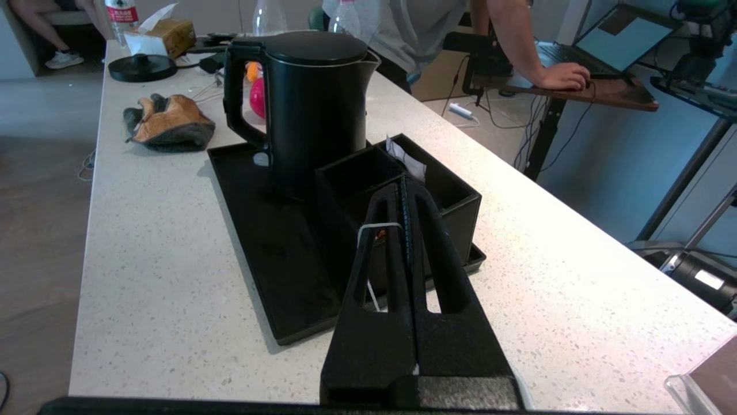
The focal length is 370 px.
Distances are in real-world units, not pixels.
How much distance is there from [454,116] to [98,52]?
11.269 feet

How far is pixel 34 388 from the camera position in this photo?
1132 mm

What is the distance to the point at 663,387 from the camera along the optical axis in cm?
32.2

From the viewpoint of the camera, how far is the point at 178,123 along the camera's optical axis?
0.605 meters

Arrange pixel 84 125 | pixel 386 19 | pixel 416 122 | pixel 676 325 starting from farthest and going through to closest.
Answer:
pixel 84 125, pixel 386 19, pixel 416 122, pixel 676 325

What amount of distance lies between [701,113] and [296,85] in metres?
1.417

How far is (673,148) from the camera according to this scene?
4.191 feet

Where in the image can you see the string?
[376,225]

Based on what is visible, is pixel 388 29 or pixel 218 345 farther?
pixel 388 29

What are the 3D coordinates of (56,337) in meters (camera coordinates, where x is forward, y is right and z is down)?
(1.269, -1.081, 0.446)

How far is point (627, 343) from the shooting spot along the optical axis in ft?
1.165

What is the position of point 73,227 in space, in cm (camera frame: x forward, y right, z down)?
(170.6, -137.6, 8.7)

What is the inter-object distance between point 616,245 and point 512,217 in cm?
13.0

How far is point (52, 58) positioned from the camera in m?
3.360

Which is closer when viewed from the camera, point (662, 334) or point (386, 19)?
point (662, 334)

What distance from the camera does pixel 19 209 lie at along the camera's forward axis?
1.809 m

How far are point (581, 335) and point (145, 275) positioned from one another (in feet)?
1.491

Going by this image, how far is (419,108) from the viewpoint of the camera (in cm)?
76.8
